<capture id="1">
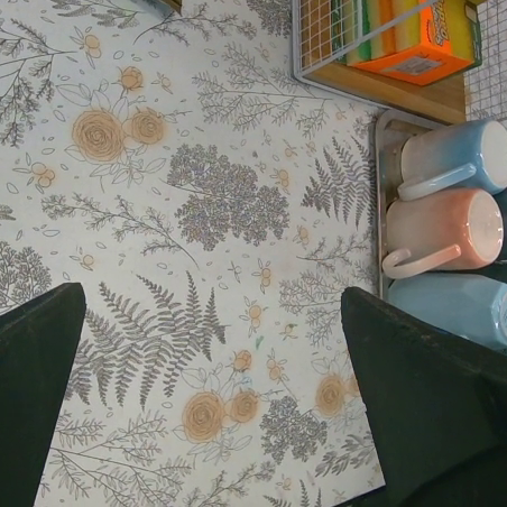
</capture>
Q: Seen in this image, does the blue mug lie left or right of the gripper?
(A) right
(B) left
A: A
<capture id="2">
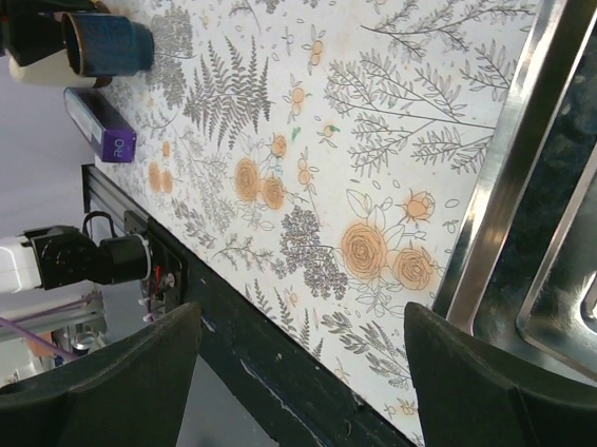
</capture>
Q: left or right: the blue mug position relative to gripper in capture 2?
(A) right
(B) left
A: B
